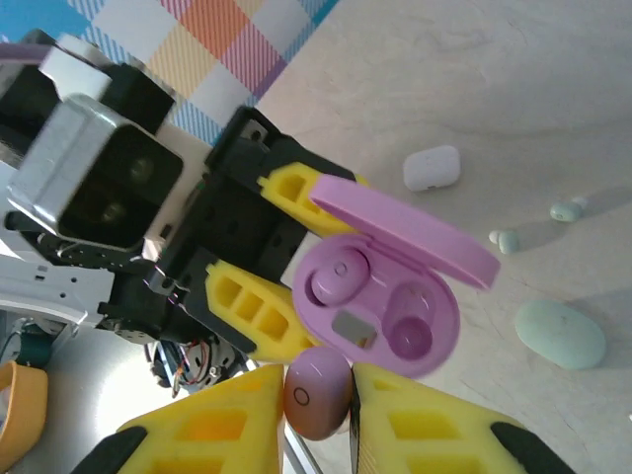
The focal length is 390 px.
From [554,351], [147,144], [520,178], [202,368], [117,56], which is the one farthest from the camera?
[117,56]

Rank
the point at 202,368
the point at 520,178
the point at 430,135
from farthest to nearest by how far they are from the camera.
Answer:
the point at 202,368 > the point at 430,135 > the point at 520,178

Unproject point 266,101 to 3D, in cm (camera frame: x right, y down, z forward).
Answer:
(-7.9, -23.8, 67.2)

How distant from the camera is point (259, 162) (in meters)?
0.162

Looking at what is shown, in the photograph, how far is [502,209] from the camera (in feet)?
1.201

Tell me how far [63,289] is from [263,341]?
1.126ft

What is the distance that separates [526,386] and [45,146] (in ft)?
1.120

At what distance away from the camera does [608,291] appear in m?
0.294

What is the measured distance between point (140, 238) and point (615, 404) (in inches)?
12.74

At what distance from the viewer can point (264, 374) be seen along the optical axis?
83 mm

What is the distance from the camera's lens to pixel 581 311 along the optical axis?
30.0 cm

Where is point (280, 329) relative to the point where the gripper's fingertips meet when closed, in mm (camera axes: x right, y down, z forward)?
(-13, -1, 53)

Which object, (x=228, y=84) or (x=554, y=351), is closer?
(x=554, y=351)

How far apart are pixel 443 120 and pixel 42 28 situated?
547mm

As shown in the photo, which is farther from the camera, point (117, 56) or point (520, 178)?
point (117, 56)

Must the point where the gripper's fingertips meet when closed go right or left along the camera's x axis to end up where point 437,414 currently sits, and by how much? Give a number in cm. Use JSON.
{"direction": "right", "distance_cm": 2.1}

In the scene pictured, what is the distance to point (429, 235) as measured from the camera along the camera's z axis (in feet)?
0.310

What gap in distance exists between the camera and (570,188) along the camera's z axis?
0.338 meters

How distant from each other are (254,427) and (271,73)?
757mm

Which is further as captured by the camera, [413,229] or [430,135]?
[430,135]

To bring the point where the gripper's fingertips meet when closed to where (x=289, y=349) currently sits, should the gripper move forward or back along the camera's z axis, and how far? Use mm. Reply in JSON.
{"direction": "forward", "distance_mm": 48}

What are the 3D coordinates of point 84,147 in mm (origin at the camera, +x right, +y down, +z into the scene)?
(-66, -26, 112)

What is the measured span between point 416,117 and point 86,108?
417 mm

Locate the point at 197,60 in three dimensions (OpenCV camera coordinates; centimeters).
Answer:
(-19.4, -30.1, 65.3)

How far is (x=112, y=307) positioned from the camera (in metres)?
0.416

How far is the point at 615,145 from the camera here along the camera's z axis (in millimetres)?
331

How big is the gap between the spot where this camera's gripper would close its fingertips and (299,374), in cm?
1.2
